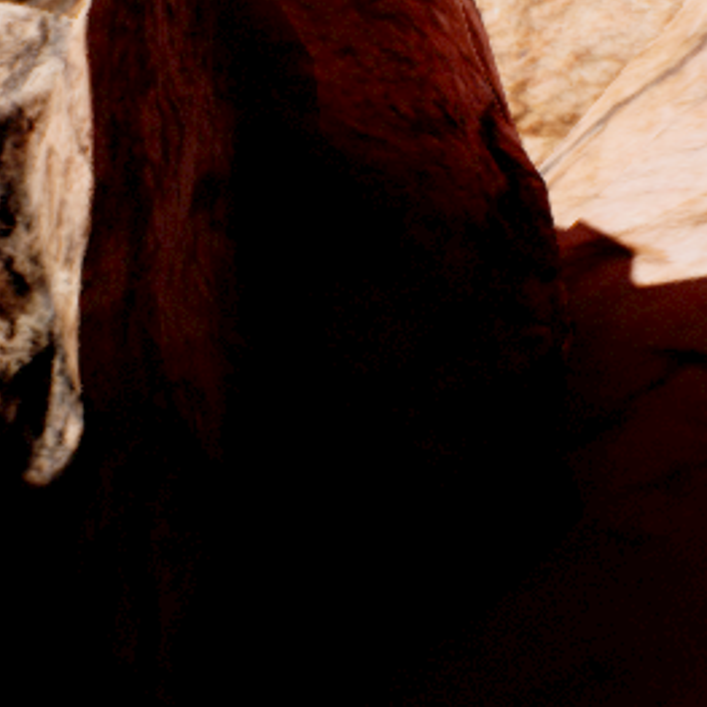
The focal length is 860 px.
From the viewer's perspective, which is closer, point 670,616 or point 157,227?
point 670,616

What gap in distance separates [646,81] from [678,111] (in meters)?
1.57

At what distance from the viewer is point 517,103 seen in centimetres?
1087

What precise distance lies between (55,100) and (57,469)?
2744 millimetres

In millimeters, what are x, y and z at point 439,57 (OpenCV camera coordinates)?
(383, -1320, 3655)

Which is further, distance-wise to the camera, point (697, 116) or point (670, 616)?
point (697, 116)

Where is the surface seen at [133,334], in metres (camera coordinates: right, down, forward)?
(-1.18, -0.13, 4.67)

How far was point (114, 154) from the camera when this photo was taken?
5109mm

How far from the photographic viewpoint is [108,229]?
5.22 metres

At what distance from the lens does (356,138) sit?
3288 mm

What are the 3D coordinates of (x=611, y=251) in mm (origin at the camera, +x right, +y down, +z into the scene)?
(1948, -797, 6394)

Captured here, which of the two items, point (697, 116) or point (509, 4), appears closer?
point (697, 116)

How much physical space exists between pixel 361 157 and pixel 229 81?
1.99 feet

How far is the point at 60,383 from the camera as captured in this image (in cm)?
601

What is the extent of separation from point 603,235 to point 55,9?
41.9 ft

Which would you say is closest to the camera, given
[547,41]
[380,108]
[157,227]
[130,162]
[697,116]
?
[380,108]

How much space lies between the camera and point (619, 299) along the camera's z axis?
574 centimetres

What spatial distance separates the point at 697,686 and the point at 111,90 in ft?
14.1

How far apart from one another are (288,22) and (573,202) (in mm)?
5517

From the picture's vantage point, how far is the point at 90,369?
5394mm

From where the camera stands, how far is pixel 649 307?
5487 mm

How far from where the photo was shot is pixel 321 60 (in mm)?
3290

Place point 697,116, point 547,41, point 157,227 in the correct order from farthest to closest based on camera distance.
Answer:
1. point 547,41
2. point 697,116
3. point 157,227
